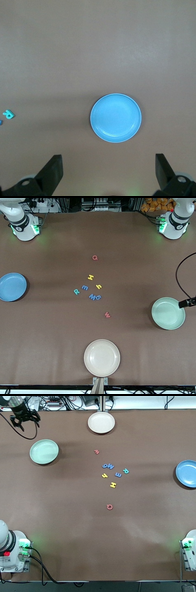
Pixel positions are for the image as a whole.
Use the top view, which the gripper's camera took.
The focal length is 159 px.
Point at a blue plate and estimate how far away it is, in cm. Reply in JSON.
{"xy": [115, 117], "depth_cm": 62.8}
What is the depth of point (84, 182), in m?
0.676
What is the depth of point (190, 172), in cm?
68.6
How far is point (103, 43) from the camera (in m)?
0.581
